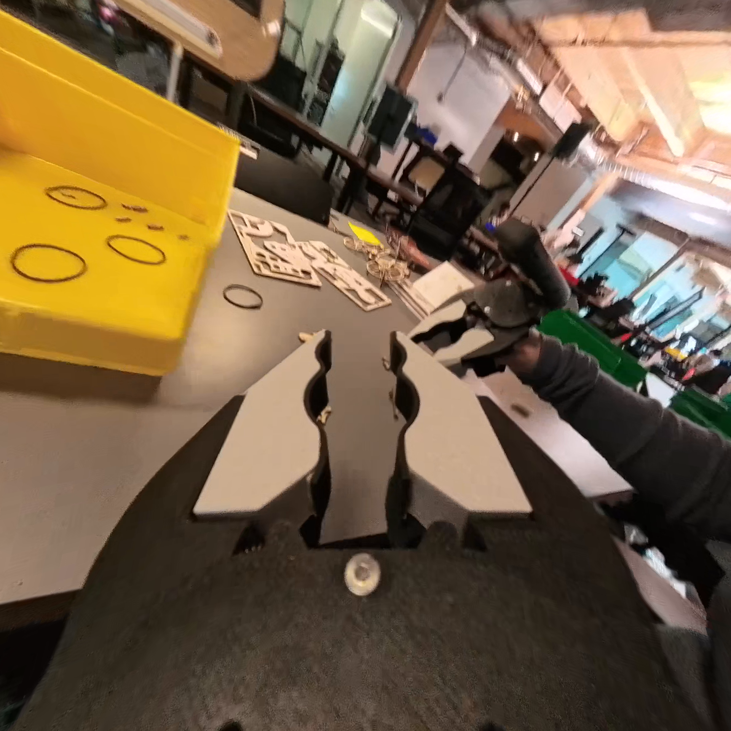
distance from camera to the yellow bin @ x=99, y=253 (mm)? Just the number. 248
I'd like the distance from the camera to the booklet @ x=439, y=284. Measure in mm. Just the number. 616
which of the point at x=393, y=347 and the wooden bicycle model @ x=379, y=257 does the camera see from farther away wooden bicycle model @ x=379, y=257
